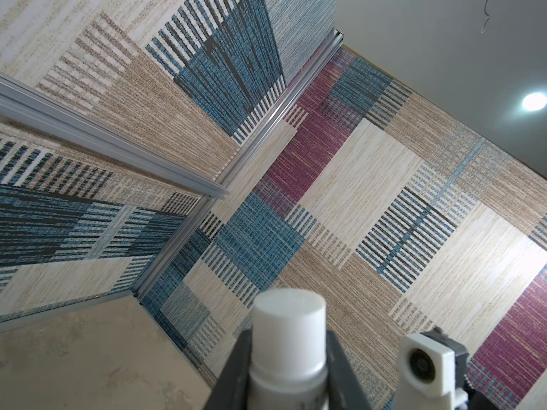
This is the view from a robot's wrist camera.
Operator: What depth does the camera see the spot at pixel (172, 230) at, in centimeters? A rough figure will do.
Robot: about 77 cm
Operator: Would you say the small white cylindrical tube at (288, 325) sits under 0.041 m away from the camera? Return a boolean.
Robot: false
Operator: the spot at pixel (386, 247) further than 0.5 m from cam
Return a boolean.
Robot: true
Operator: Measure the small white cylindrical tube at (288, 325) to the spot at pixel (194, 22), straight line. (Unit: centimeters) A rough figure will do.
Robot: about 47 cm
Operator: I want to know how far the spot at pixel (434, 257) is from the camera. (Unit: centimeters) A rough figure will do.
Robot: about 63 cm
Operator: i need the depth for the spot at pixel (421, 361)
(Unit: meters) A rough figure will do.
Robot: about 0.20 m
